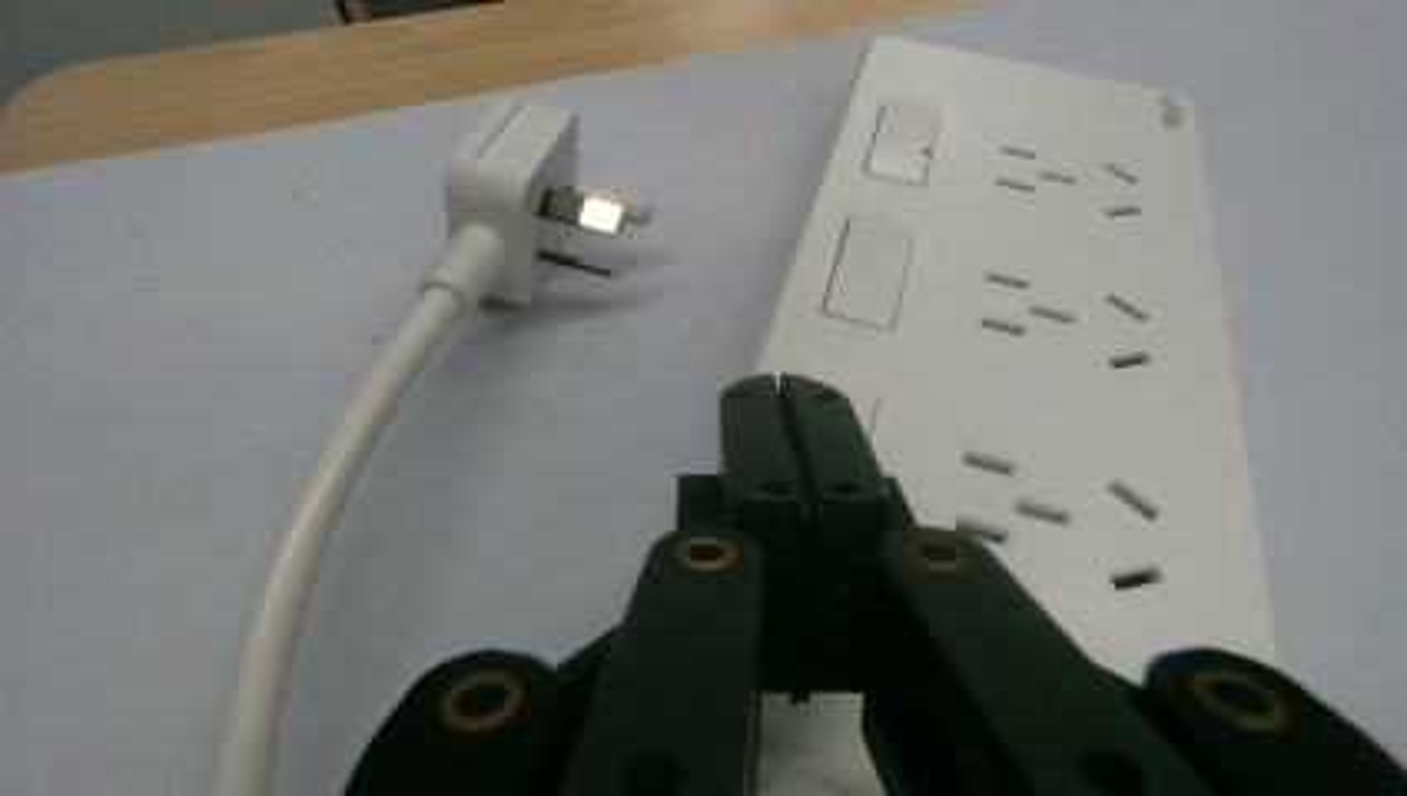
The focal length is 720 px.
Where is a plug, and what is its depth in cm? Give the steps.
Pixel: (516, 194)
Edges: (470, 134), (586, 270)
Apparent size = sqrt((586 - 470)^2 + (270 - 134)^2) = 179 px
Physical size ≈ 3.6 cm
Distance from the camera = focal length * physical size / apparent size = 720 * 3.6 / 179 = 14.5 cm
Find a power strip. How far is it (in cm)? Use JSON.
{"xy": [1003, 310], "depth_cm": 13.9}
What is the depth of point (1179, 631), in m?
0.104
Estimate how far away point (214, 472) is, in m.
0.140
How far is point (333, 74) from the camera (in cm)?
25.5
